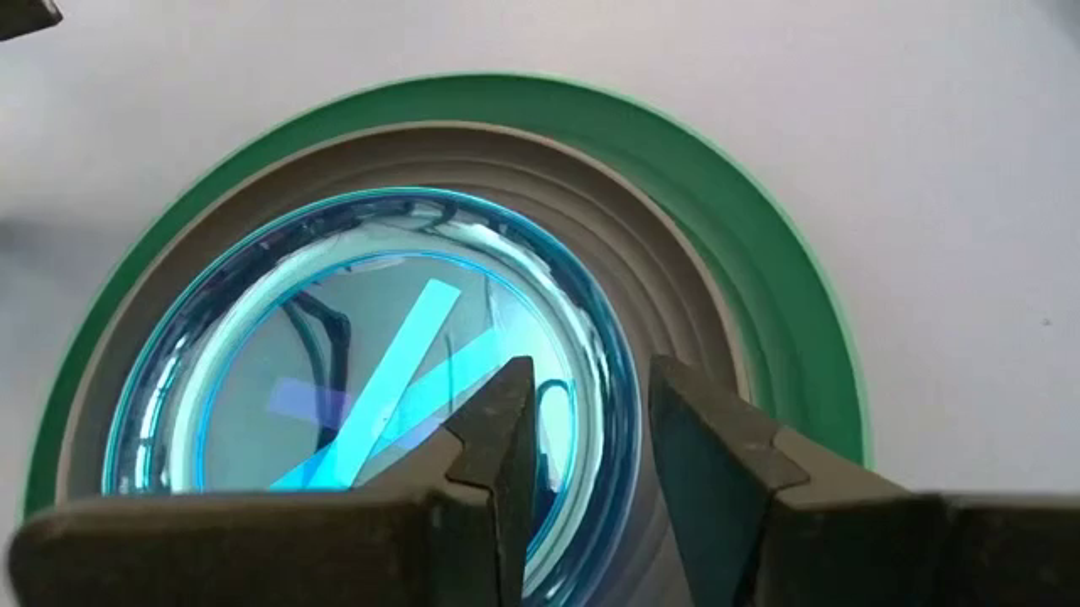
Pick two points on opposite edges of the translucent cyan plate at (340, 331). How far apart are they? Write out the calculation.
Real size ≈ 16.1 cm
Opposite edges: (166, 315), (639, 427)
Size in pixels = √((639 - 166)² + (427 - 315)²) = 486 px
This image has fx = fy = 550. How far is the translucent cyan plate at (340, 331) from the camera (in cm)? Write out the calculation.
Distance = focal length · real size / size in pixels = 550 · 16.1 / 486 = 18.2 cm
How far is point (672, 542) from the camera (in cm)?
14.9
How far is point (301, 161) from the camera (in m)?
0.206
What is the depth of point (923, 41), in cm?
26.7
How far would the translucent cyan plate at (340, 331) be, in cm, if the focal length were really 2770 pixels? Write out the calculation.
Distance = focal length · real size / size in pixels = 2770 · 16.1 / 486 = 91.8 cm
